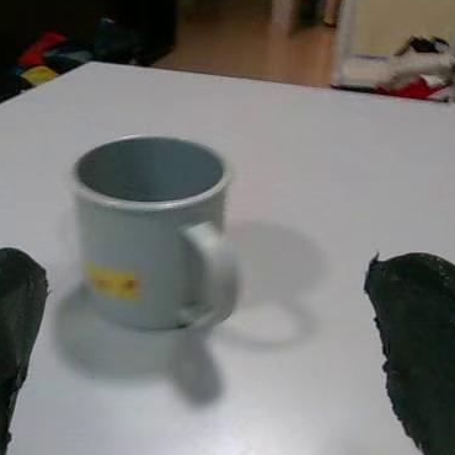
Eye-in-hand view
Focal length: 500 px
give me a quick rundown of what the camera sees A pale grey-green mug with a small yellow and red label stands on a white tabletop, casting shadows around it. Dark gripper fingers show at the left and right edges. Behind the table there's a brownish floor and some colourful piles of stuff, all blurry.
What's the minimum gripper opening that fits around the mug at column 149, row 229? 7.0 cm
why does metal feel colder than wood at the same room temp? Metal conducts heat away from your skin faster than wood does.
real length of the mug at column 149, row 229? 10.6 cm
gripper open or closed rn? Open
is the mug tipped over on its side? No, it's standing upright.
